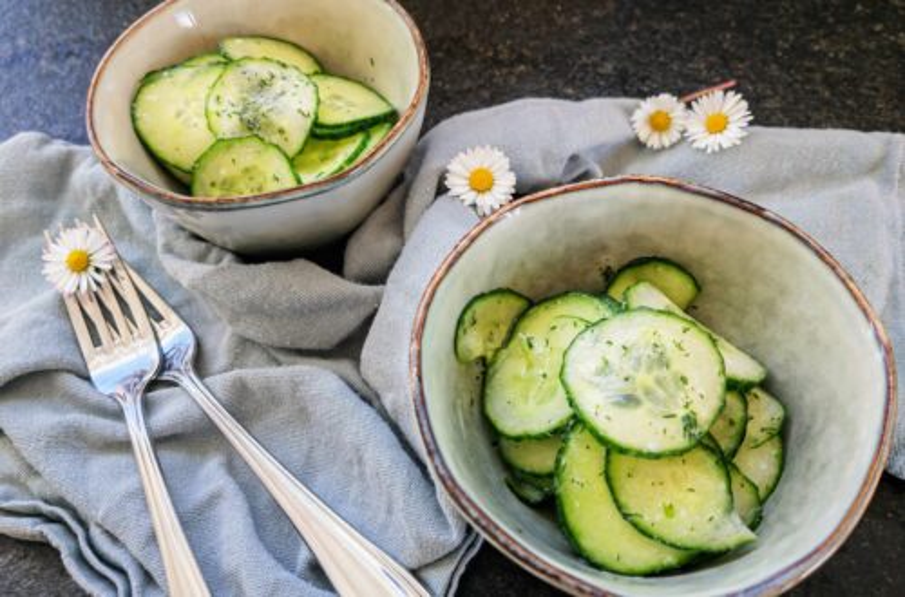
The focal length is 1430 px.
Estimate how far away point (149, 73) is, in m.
0.530
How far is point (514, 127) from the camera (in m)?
0.532
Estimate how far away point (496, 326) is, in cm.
45.3
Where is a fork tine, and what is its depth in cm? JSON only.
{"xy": [133, 299], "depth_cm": 52.2}
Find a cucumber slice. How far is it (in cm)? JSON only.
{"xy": [645, 382], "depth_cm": 41.7}
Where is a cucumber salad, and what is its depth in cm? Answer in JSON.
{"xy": [628, 416], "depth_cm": 40.8}
